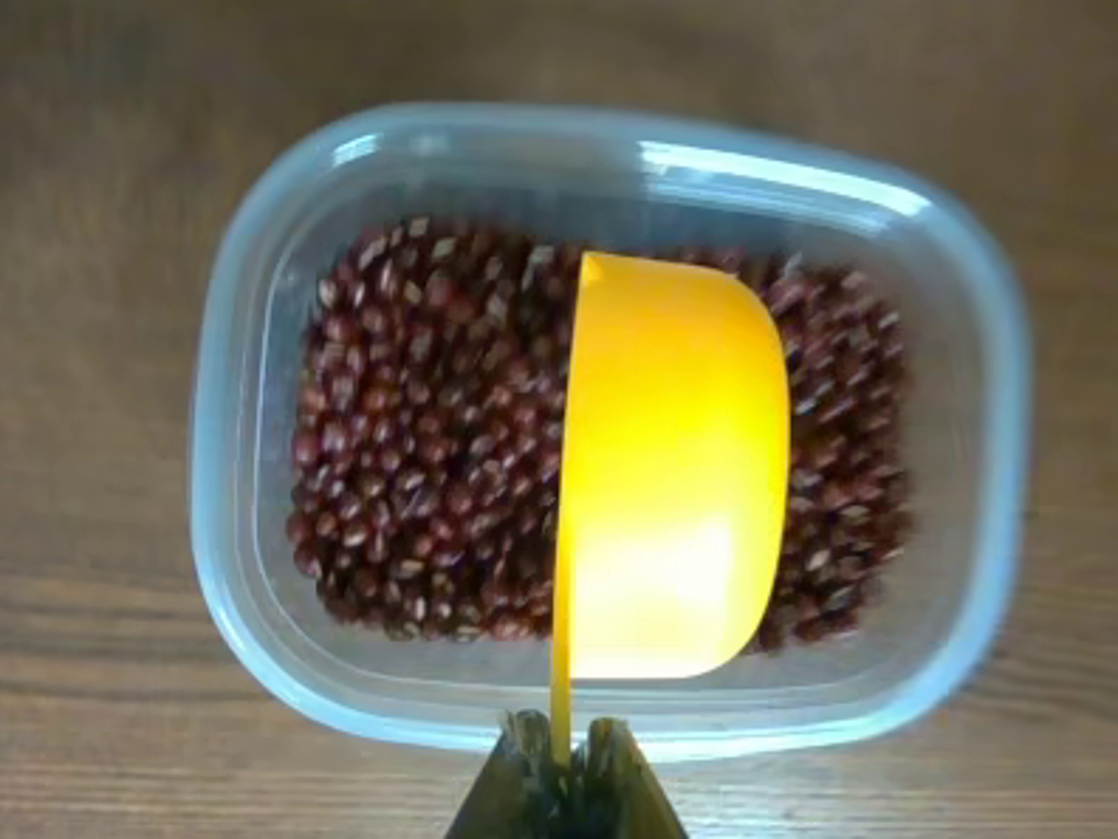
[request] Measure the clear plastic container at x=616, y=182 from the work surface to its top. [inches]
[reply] About 3.0 inches.
